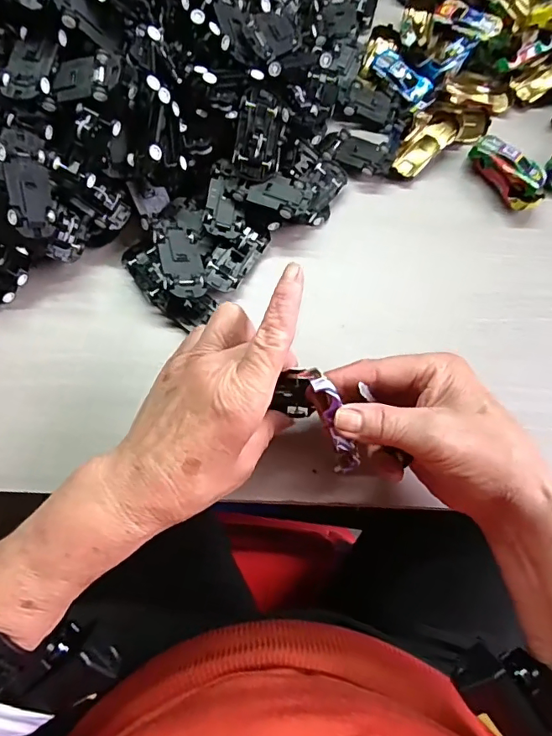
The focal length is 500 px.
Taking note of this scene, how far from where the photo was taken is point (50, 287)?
0.374m

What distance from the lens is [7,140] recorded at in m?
0.310

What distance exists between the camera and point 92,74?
32.4 cm

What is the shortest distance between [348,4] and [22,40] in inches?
11.52

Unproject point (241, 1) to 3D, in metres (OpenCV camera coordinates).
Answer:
(-0.026, -0.272, 0.367)

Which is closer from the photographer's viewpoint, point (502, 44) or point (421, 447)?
point (421, 447)

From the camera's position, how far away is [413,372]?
28.2 centimetres

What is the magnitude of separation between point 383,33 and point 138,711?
0.560 m

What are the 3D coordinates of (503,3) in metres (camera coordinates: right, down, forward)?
(0.203, -0.325, 0.442)

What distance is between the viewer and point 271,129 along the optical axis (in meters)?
0.371

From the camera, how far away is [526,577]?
27.1cm

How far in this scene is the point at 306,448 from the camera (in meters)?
0.342

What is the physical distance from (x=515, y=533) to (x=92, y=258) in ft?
1.116

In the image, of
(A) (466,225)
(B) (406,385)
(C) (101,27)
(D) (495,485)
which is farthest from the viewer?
(A) (466,225)

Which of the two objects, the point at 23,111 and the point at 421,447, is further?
the point at 23,111

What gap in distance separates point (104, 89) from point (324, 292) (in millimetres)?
203

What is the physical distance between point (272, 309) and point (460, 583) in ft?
1.097

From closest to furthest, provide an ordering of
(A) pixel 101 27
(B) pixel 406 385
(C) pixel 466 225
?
(B) pixel 406 385, (A) pixel 101 27, (C) pixel 466 225

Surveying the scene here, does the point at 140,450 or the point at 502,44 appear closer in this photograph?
the point at 140,450

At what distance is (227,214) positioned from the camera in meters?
0.374

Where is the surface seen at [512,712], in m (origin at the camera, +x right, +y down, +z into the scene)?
(0.129, 0.188, 0.270)

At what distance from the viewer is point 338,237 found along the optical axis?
0.398 metres

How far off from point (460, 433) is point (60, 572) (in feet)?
0.697
